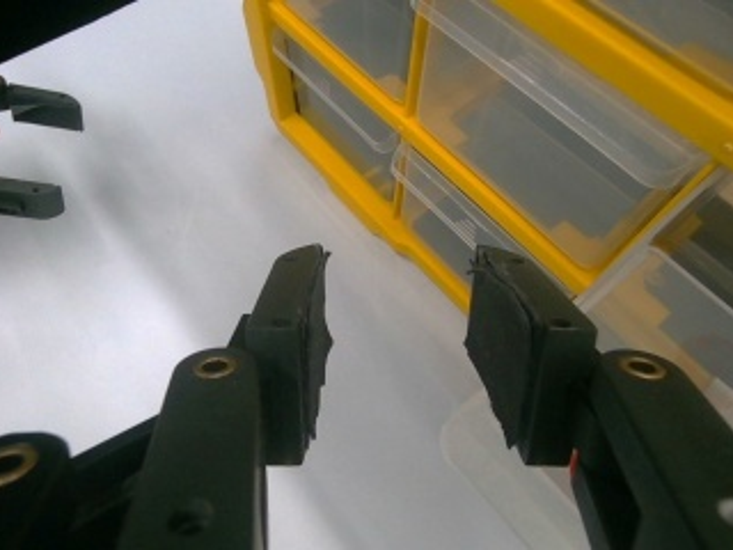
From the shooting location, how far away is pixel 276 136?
0.401m

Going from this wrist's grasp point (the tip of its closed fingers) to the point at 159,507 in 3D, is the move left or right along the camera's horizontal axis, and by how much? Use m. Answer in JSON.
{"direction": "left", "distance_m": 0.027}

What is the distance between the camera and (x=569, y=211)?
0.203 m

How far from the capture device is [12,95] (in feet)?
0.940

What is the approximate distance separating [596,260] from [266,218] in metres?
0.235

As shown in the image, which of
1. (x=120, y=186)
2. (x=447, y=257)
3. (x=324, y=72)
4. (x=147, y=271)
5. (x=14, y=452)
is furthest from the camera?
(x=120, y=186)

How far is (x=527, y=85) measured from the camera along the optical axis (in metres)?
0.173

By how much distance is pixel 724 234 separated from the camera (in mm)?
216

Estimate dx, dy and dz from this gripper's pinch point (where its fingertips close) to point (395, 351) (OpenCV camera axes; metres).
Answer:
(0.011, 0.044, 0.213)

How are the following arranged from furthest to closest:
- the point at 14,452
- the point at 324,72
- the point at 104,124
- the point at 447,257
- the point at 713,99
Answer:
the point at 104,124 > the point at 447,257 > the point at 324,72 > the point at 713,99 > the point at 14,452

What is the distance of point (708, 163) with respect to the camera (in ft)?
0.473

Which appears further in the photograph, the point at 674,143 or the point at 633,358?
the point at 674,143

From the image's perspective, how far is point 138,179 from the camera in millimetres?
380

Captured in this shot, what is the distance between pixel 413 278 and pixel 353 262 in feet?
0.142

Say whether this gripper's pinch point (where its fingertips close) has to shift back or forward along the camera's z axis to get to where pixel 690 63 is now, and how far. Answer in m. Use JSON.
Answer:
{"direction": "forward", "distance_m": 0.023}

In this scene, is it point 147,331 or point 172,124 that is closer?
point 147,331

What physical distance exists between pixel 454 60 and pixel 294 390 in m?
0.174

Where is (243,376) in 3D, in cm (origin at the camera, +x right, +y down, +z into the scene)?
(-1.7, 1.4, 6.9)

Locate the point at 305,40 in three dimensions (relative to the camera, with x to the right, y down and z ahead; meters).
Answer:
(-0.035, -0.134, 0.283)

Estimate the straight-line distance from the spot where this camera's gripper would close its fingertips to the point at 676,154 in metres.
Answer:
0.098

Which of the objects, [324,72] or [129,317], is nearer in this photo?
[324,72]

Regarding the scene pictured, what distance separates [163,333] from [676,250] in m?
0.299

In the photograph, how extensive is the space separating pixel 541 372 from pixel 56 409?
32.4 centimetres

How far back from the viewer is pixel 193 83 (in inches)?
16.67

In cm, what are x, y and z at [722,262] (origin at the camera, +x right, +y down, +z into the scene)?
(15.9, -0.6, 22.3)

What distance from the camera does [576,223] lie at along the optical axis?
0.204 m

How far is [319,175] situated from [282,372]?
0.324 metres
